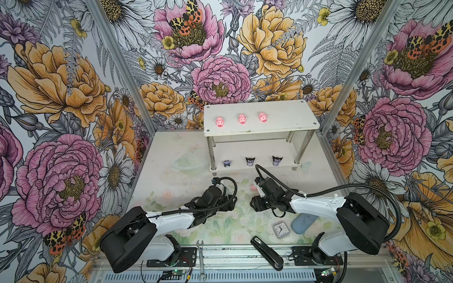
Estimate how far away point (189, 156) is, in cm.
110.1
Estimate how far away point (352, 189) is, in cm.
100.7
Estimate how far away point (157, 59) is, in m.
0.90
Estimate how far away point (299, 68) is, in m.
0.95
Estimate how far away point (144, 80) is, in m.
0.98
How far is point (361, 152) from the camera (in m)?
0.93
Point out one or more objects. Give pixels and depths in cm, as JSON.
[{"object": "black white kuromi toy", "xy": [250, 161], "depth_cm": 93.8}, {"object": "small square white clock", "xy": [282, 230], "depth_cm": 80.6}, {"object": "black stapler", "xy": [270, 256], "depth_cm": 70.6}]
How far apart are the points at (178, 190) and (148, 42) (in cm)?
73.4
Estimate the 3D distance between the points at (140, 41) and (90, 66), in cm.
25.4
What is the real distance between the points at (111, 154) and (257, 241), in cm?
76.9
